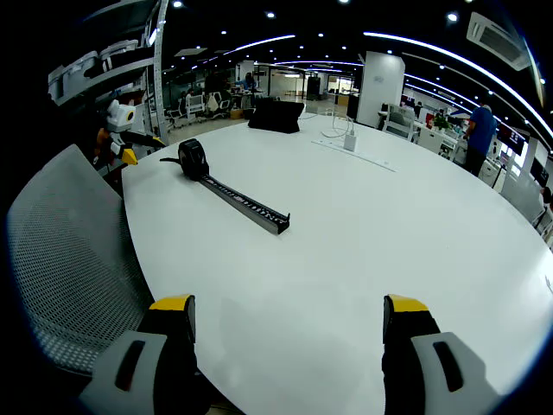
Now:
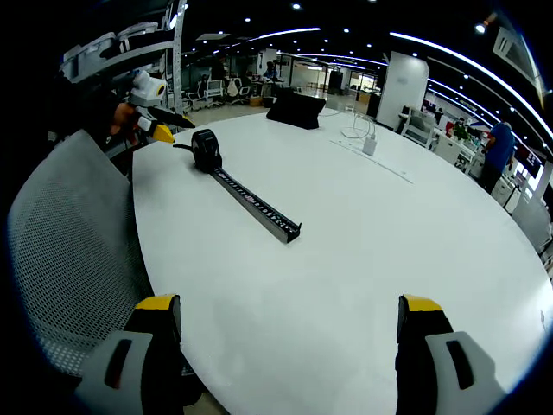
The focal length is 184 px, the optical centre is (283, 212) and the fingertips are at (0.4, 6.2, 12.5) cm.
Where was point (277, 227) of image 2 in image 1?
[267, 221]
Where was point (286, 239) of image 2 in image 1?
[276, 230]
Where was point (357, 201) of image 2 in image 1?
[342, 192]
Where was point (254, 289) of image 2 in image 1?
[251, 287]
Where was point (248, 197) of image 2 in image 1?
[237, 197]
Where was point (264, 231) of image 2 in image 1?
[255, 226]
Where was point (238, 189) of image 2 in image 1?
[226, 192]
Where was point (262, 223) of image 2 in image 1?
[252, 219]
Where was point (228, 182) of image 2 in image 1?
[216, 187]
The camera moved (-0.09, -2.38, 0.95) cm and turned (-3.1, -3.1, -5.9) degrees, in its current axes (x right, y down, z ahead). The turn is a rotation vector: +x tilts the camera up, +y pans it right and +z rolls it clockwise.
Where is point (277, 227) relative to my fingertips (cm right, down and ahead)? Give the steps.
Match in image 1: (267, 221)
Lens distortion: small
With the camera's turn undone = (267, 221) rotated by (3.1, 3.1, 5.9) degrees = (277, 210)
Disparity in y = 210 - 227 = -17 px
Pixels from centre = 210 - 212 = -2 px
Depth = (focal length * move down - pixels from centre * move ahead) / disparity = (184 * (-2.38) - (-2) * 0.95) / (-17) = (-437.92 - (-1.9)) / (-17) = -436.02 / (-17) = 25.6 cm
Right of the camera = (x - centre x) * depth / focal length = (277 - 283) * 25.6 / 184 = -0.8 cm
Down from the camera = (y - centre y) * depth / focal length = (227 - 212) * 25.6 / 184 = 2.1 cm
Offset = (right, down, depth) - fingertips = (-0.8, 2.1, 25.6) - (0.4, 6.2, 12.5) = (-1.2, -4.1, 13.1) cm
Between the fingers? no
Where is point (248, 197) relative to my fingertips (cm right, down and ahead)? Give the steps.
Match in image 1: (237, 197)
Lens distortion: small
With the camera's turn undone = (237, 197) rotated by (3.1, 3.1, 5.9) degrees = (249, 183)
Disparity in y = 183 - 197 = -14 px
Pixels from centre = 183 - 212 = -29 px
Depth = (focal length * move down - pixels from centre * move ahead) / disparity = (184 * (-2.38) - (-29) * 0.95) / (-14) = (-437.92 - (-27.55)) / (-14) = -410.37 / (-14) = 29.3 cm
Right of the camera = (x - centre x) * depth / focal length = (248 - 283) * 29.3 / 184 = -5.6 cm
Down from the camera = (y - centre y) * depth / focal length = (197 - 212) * 29.3 / 184 = -2.4 cm
Offset = (right, down, depth) - fingertips = (-5.6, -2.4, 29.3) - (0.4, 6.2, 12.5) = (-6.0, -8.6, 16.8) cm
Between the fingers? no
